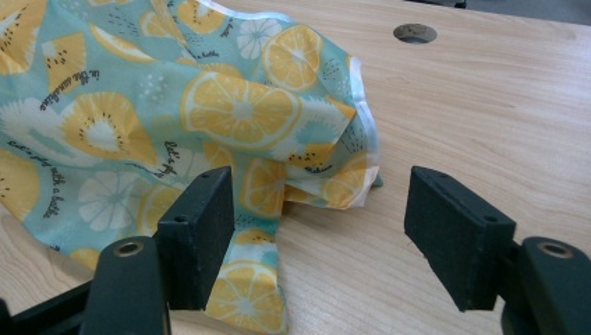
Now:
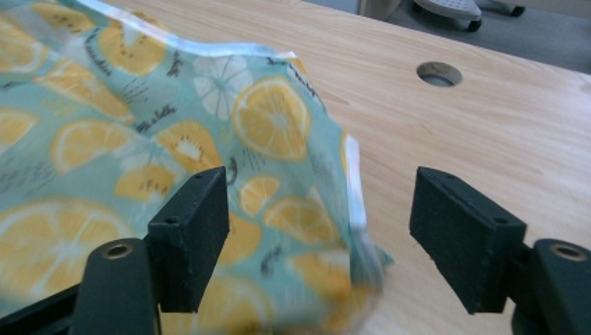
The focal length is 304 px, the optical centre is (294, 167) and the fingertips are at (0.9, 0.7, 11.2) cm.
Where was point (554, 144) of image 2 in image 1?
[524, 82]
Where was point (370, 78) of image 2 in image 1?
[349, 43]
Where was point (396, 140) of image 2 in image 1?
[376, 91]
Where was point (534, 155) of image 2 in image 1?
[506, 93]
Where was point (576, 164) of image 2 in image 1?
[545, 96]
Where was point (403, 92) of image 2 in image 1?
[381, 52]
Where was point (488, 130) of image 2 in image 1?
[462, 76]
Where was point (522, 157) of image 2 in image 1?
[494, 95]
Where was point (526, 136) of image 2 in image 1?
[498, 77]
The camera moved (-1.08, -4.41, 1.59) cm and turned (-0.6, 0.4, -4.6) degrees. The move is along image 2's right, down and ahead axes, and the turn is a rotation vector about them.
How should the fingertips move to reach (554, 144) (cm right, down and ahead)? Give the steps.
Match in image 1: (524, 82)
Lens distortion: small
Without the rotation = (524, 82) rotated by (0.6, -0.4, 4.6) degrees = (527, 98)
Shift in y = 98 - 144 = -46 px
Pixels from centre = 98 - 167 = -69 px
Depth = (focal length * move down - pixels from centre * move ahead) / shift = (304 * (-4.41) - (-69) * 1.59) / (-46) = (-1340.64 - (-109.71)) / (-46) = -1230.93 / (-46) = 26.8 cm
Right of the camera ~ 23.1 cm
Down from the camera ~ -2.0 cm
Offset = (right, down, depth) - fingertips = (23.1, -2.0, 26.8) - (0.9, 0.7, 11.2) = (22.2, -2.7, 15.6) cm
Between the fingers? no
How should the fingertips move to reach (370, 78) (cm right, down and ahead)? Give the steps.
Match in image 1: (349, 43)
Lens distortion: small
Without the rotation = (349, 43) rotated by (0.6, -0.4, 4.6) degrees = (357, 44)
Shift in y = 44 - 78 = -34 px
Pixels from centre = 44 - 167 = -123 px
Depth = (focal length * move down - pixels from centre * move ahead) / shift = (304 * (-4.41) - (-123) * 1.59) / (-34) = (-1340.64 - (-195.57)) / (-34) = -1145.07 / (-34) = 33.7 cm
Right of the camera = (x - centre x) * depth / focal length = (370 - 294) * 33.7 / 304 = 8.4 cm
Down from the camera = (y - centre y) * depth / focal length = (78 - 167) * 33.7 / 304 = -9.9 cm
Offset = (right, down, depth) - fingertips = (8.4, -9.9, 33.7) - (0.9, 0.7, 11.2) = (7.5, -10.6, 22.5) cm
Between the fingers? no
